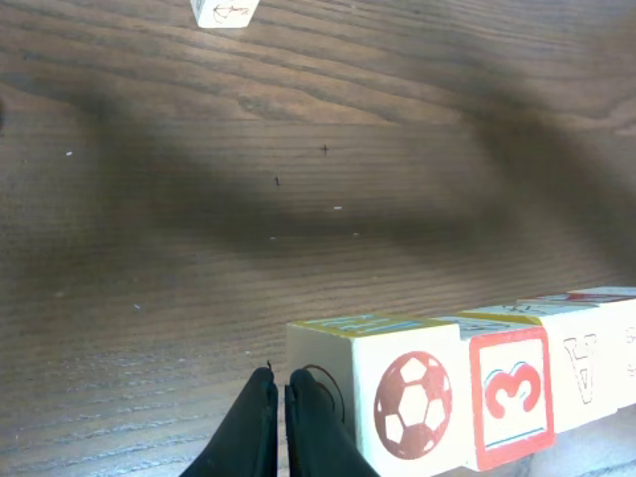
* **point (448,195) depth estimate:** 291 millimetres
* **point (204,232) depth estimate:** 205 millimetres
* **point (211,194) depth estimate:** 210 millimetres
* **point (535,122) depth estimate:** 356 millimetres
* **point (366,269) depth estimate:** 247 millimetres
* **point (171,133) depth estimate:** 207 millimetres
